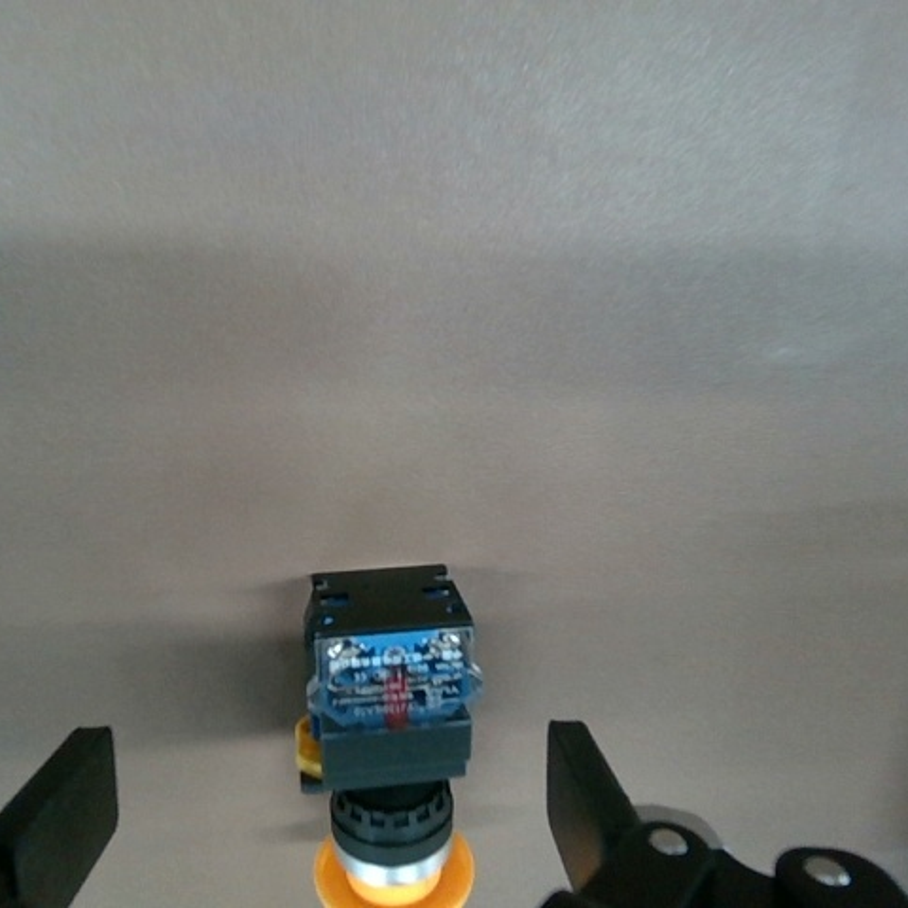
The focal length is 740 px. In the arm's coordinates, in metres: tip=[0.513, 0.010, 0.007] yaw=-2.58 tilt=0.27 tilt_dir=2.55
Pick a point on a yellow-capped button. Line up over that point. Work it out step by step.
Yellow-capped button: pixel (394, 759)
Where the gripper would land: (336, 739)
Gap right in the image ≈ 0.012 m
Gap up in the image ≈ 0.000 m
Image right, in the arm's axes = (cos(yaw), sin(yaw)) = (cos(-2.58), sin(-2.58)) = (-0.846, -0.533)
Image up, in the arm's axes = (-sin(yaw), cos(yaw)) = (0.533, -0.846)
Move = gap right * image right + gap up * image up = 0.012 * (-0.846, -0.533) + 0.000 * (0.533, -0.846) = (-0.010, -0.006) m
New position = tip + move = (0.513, 0.010) + (-0.010, -0.006) = (0.503, 0.004) m
Distance to move = sqrt((-0.010)^2 + (-0.006)^2) = 0.012 m
Lined up before the move (within 0.02 m)? 0.012 < 0.02, so yes
